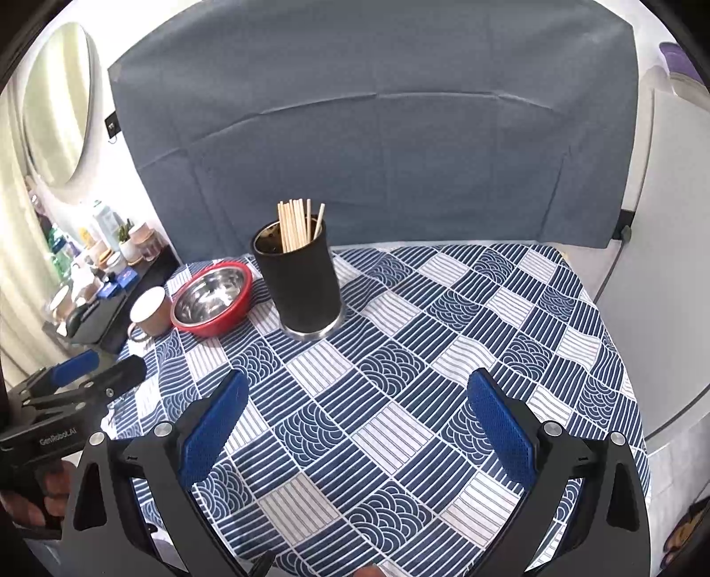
**Question:** The beige mug at (147, 313) is how far from point (247, 323)?
**Answer:** 22.4 centimeters

**Question:** What's the z-distance of the black cylindrical holder at (300, 279) from the camera?
**Answer:** 35.5 centimeters

**Question:** Between the black cylindrical holder at (300, 279) and point (578, 277), how far is it?
**Answer:** 55.4 centimeters

**Question:** The beige mug at (147, 313) is how far from the camera?
**Answer:** 43.3 centimeters

**Question:** In this picture, how far from the camera is point (390, 127)?
**Answer:** 39.8 centimeters

**Question:** Which is further into the scene, the red bowl at (213, 298) or point (378, 65)?
**Answer:** the red bowl at (213, 298)

